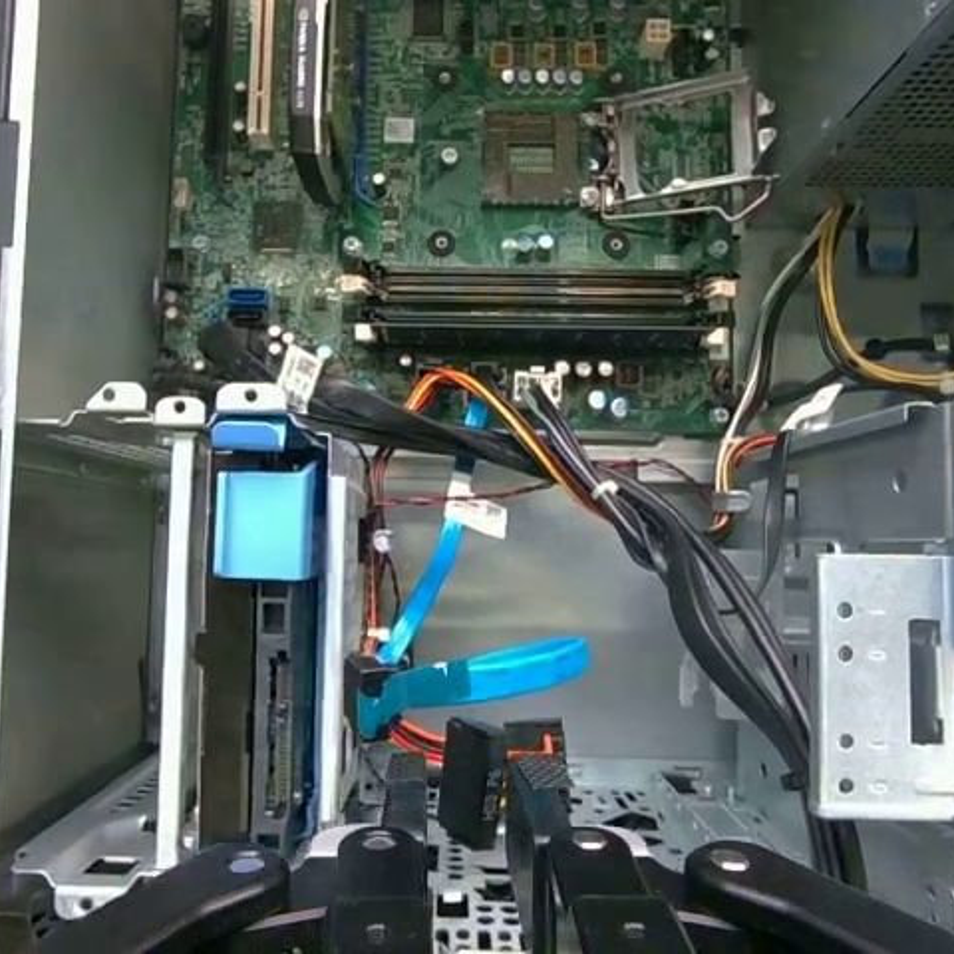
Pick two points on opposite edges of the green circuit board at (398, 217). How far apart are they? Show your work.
True span ≈ 23.5 cm
Opposite edges: (171, 217), (718, 217)
Span in pixels = 718 - 171 = 547 px
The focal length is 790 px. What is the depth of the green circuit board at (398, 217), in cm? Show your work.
Depth = focal length × true span / span in pixels = 790 × 23.5 / 547 = 33.9 cm
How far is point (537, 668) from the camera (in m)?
0.216
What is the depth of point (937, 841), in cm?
18.7
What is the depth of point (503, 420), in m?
0.284
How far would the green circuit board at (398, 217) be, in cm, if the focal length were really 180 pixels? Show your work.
Depth = focal length × true span / span in pixels = 180 × 23.5 / 547 = 7.7 cm
